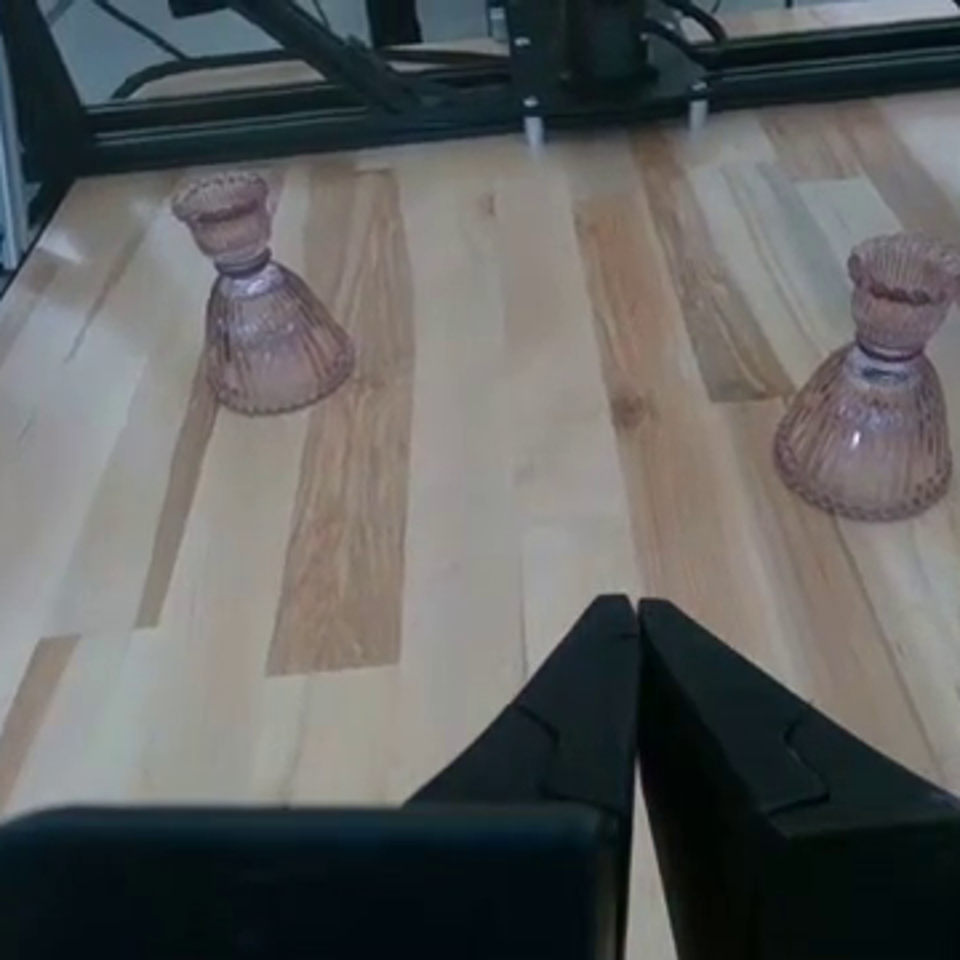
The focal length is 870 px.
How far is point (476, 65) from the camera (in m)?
0.603
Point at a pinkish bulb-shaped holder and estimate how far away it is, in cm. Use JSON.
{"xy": [276, 350], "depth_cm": 38.2}
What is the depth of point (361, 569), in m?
0.327
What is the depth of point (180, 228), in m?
0.515
